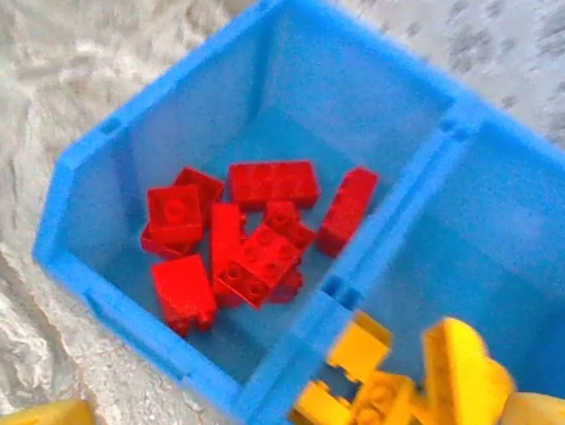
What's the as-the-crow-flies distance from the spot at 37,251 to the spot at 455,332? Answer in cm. 22.9 cm
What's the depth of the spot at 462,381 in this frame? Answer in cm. 24.6 cm
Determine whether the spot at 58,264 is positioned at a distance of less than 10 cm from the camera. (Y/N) N
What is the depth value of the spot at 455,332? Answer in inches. 10.1 in
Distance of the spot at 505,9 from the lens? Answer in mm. 427 mm
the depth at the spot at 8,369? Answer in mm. 306 mm
